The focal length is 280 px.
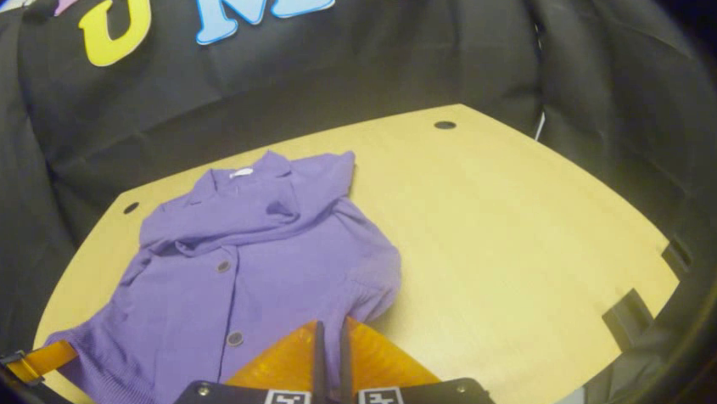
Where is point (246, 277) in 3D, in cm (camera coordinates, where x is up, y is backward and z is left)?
(-10.9, -31.0, 13.9)

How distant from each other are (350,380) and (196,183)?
57.5 cm

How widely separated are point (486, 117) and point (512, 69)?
21.8 cm

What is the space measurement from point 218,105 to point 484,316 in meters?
0.73

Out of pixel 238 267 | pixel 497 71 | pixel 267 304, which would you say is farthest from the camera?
pixel 497 71

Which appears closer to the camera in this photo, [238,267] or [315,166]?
[238,267]

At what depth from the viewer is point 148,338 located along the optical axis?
0.22 metres

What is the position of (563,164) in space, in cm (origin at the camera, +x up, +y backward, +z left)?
(8.2, -42.4, -41.4)

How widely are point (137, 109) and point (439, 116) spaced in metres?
0.85

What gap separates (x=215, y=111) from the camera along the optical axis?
60.1 centimetres

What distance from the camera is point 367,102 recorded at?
686 millimetres

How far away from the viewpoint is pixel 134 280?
304mm

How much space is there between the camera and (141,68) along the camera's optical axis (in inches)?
18.42

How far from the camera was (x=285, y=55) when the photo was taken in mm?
553

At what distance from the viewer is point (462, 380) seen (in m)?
0.07

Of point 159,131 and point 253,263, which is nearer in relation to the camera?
point 253,263

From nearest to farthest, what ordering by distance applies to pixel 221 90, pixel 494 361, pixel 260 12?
pixel 494 361, pixel 260 12, pixel 221 90

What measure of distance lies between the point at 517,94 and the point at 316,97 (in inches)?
23.54

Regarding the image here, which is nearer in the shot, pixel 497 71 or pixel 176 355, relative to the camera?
pixel 176 355

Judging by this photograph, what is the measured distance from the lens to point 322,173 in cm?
47.8

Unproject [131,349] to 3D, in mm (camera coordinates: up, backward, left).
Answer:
(-215, -198, 277)

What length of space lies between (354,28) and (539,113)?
622 millimetres

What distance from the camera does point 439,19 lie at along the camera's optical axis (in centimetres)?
56.4
